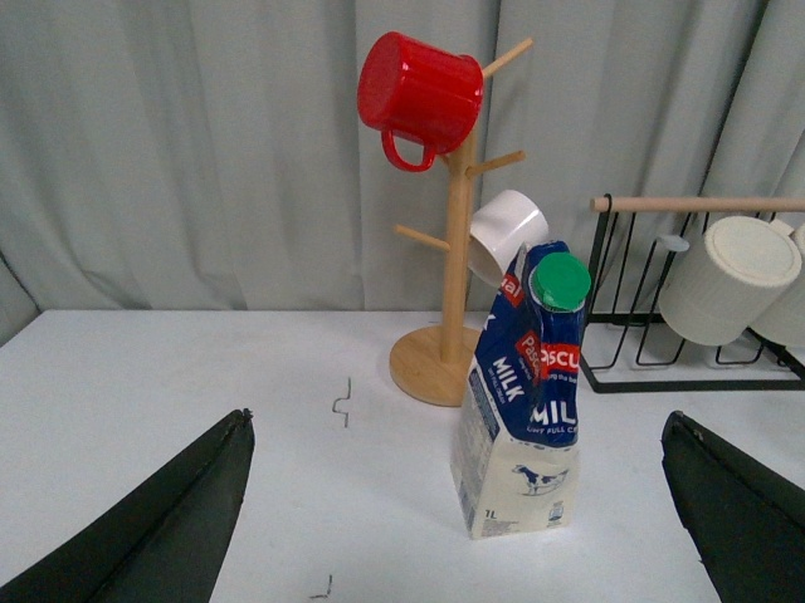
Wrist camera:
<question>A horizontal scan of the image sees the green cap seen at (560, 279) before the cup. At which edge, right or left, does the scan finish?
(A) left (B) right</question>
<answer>A</answer>
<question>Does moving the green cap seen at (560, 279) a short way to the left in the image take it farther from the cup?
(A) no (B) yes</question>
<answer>A</answer>
